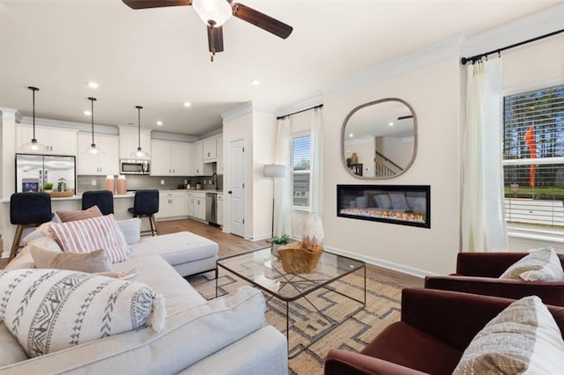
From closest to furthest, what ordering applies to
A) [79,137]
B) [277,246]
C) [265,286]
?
[265,286] → [277,246] → [79,137]

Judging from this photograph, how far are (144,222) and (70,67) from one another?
285 centimetres

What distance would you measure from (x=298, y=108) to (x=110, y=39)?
2873mm

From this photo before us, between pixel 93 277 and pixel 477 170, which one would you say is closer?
pixel 93 277

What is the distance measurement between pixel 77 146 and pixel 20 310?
653cm

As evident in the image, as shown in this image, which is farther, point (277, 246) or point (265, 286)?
point (277, 246)

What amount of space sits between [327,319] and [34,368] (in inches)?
72.5

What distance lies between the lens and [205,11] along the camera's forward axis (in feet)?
5.08

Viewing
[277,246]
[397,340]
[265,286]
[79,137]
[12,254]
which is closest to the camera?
[397,340]

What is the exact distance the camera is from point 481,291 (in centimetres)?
125

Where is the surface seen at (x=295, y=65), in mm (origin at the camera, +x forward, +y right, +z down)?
(3047, 173, -1544)

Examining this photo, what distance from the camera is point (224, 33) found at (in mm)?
2387

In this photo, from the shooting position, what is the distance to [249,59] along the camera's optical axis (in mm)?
2893

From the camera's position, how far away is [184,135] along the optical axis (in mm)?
7410

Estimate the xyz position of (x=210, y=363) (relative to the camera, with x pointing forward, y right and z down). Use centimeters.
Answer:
(75, -22, 55)

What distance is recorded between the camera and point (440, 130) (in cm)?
268

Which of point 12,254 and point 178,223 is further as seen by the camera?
point 178,223

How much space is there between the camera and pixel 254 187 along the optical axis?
180 inches

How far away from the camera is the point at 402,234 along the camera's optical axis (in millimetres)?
2994

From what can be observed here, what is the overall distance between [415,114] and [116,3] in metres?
3.14

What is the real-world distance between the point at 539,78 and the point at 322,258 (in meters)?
2.64

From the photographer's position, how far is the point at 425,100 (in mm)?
2789

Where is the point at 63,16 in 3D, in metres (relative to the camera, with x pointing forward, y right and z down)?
(2.13, -1.93, -1.51)
